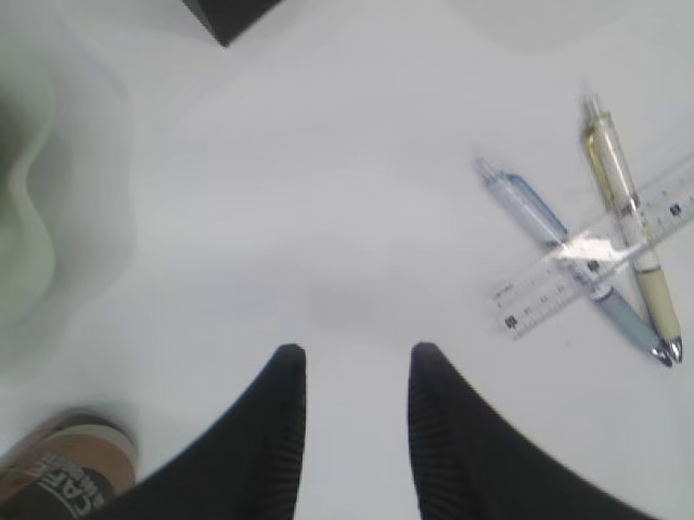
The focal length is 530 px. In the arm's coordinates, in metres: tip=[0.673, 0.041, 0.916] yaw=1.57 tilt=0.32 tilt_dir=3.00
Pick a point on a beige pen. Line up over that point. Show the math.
Beige pen: pixel (603, 145)
Going straight down, the gripper lands at: (339, 289)
Offset right in the image ≈ 0.132 m
Offset up in the image ≈ 0.073 m
Image right, in the arm's axes = (cos(yaw), sin(yaw)) = (cos(1.57), sin(1.57)) = (0.001, 1.000)
Image up, in the arm's axes = (-sin(yaw), cos(yaw)) = (-1.000, 0.001)
Move = offset right × image right + offset up × image up = 0.132 × (0.001, 1.000) + 0.073 × (-1.000, 0.001) = (-0.073, 0.132) m
Goal = tip + move = (0.673, 0.041) + (-0.073, 0.132) = (0.600, 0.173) m
Length of the move = √((-0.073)² + 0.132²) = 0.151 m
Lined up to begin with (within 0.02 m)? 0.151 ≥ 0.02, so no
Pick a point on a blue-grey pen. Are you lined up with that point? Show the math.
Blue-grey pen: pixel (510, 189)
Going straight down, the gripper lands at: (339, 289)
Offset right in the image ≈ 0.085 m
Offset up in the image ≈ 0.051 m
Image right, in the arm's axes = (cos(yaw), sin(yaw)) = (cos(1.57), sin(1.57)) = (0.001, 1.000)
Image up, in the arm's axes = (-sin(yaw), cos(yaw)) = (-1.000, 0.001)
Move = offset right × image right + offset up × image up = 0.085 × (0.001, 1.000) + 0.051 × (-1.000, 0.001) = (-0.051, 0.085) m
Goal = tip + move = (0.673, 0.041) + (-0.051, 0.085) = (0.622, 0.126) m
Length of the move = √((-0.051)² + 0.085²) = 0.099 m
Lined up (within 0.02 m)? 0.099 ≥ 0.02, so no
